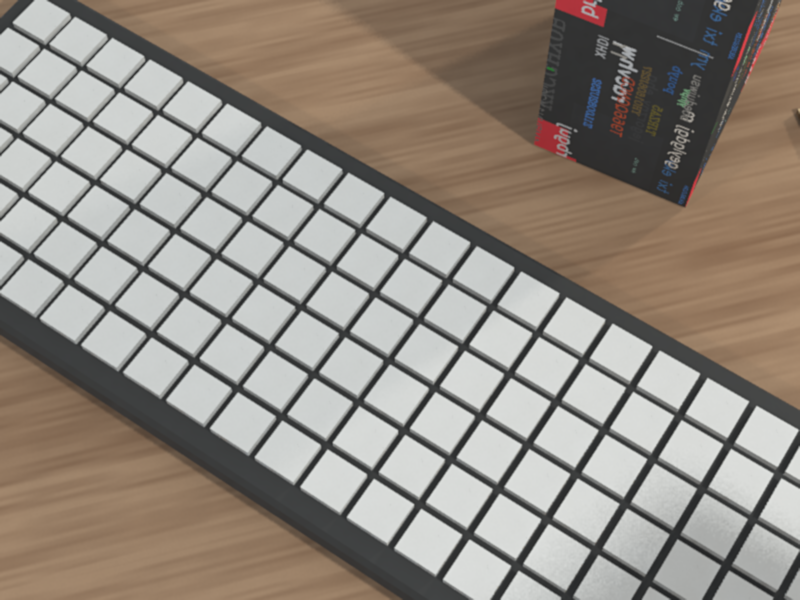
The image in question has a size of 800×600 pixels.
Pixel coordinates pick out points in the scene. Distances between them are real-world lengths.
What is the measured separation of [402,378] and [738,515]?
0.122 m

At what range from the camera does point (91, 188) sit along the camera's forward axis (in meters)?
0.522

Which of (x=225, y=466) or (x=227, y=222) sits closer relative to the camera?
(x=225, y=466)

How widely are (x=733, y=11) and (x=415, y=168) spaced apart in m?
0.153

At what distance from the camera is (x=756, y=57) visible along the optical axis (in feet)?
1.829

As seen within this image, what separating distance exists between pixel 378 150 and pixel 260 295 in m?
0.088

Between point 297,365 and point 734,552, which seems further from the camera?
point 297,365

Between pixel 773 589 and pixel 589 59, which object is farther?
pixel 589 59

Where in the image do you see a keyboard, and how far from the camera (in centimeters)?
[366, 346], 49.1 centimeters

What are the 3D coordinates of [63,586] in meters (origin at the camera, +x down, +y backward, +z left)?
(0.097, -0.469, 0.114)

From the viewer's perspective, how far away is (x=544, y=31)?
0.576 metres

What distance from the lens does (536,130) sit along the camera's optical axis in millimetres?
540

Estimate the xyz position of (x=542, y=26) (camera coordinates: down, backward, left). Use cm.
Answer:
(-11.4, -57.7, -5.9)

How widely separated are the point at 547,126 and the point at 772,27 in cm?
11.6

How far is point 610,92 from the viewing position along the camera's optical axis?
49.8 cm

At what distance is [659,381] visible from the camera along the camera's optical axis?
48.2 centimetres

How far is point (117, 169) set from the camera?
522 millimetres

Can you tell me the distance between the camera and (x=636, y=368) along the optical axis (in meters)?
0.484
